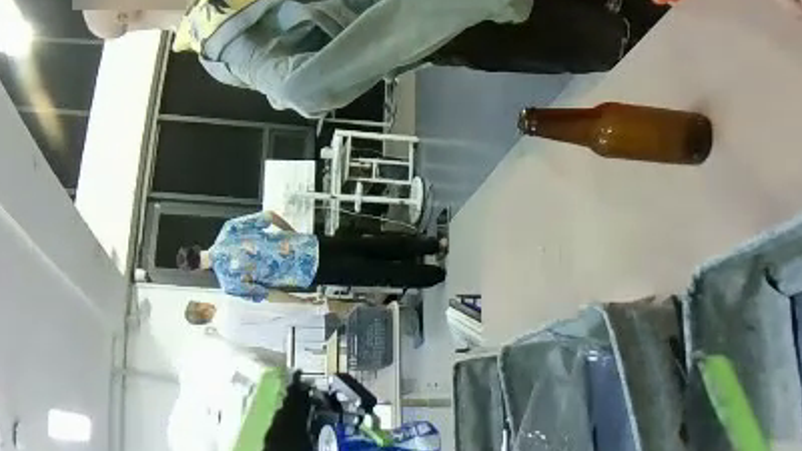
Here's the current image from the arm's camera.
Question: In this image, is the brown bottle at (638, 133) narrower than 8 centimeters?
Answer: Yes.

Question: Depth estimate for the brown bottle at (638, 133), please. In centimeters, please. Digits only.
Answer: 66.7

